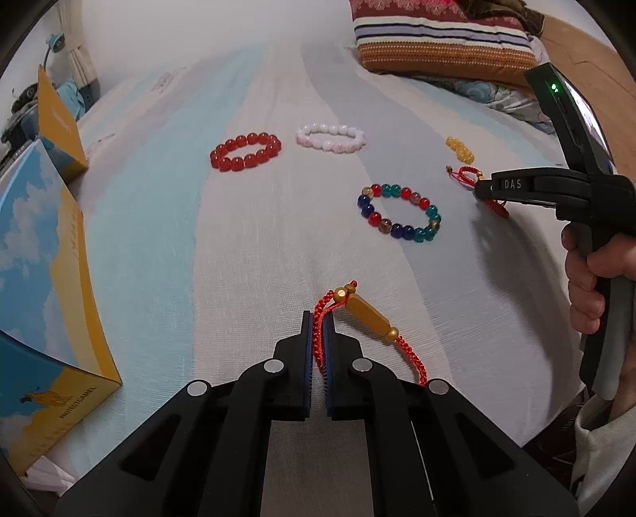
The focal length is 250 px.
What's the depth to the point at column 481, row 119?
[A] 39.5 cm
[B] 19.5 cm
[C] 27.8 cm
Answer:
A
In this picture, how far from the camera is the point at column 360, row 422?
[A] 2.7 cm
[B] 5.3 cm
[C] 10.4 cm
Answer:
C
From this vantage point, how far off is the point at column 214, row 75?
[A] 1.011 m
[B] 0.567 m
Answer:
B
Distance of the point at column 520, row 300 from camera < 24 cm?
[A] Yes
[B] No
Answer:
A
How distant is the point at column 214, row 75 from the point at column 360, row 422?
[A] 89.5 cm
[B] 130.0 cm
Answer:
A
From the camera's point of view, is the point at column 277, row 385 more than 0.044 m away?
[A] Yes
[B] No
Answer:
A
